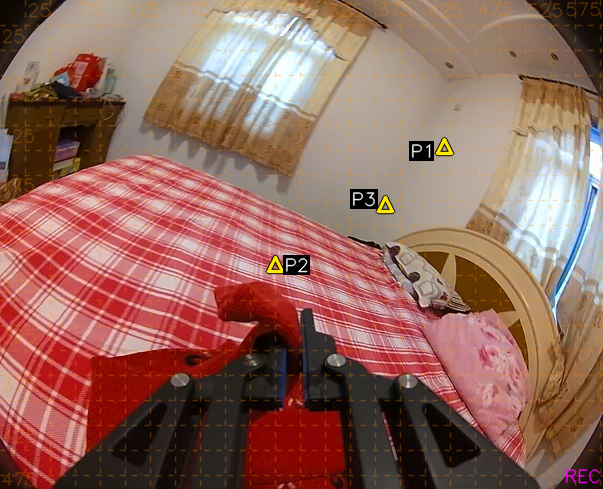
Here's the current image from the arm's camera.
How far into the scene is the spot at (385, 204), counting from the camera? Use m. 2.16
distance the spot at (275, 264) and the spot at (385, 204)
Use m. 1.84
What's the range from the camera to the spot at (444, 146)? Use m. 1.56
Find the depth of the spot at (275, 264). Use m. 0.70
